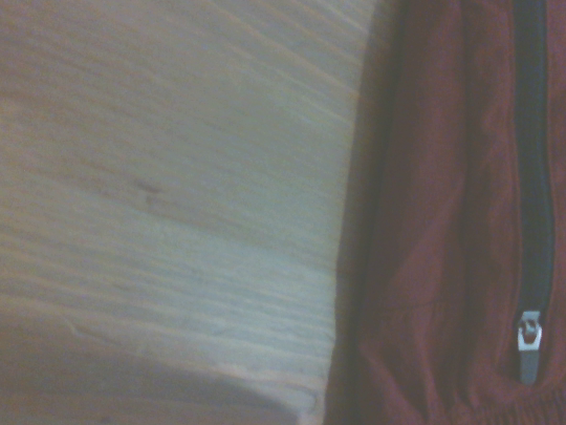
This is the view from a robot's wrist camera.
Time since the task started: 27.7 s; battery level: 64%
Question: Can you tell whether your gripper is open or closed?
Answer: No, my gripper isn't visible in this photo, so I can't tell.

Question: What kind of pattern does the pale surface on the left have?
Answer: Streaky wood grain

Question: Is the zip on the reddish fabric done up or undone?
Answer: The zip looks done up, with its puller at the lower end.

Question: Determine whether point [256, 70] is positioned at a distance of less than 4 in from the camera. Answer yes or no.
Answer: no

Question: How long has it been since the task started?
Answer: It has been 27.7 seconds since the task started.

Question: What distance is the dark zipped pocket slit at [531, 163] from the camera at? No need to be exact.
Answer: 7 in

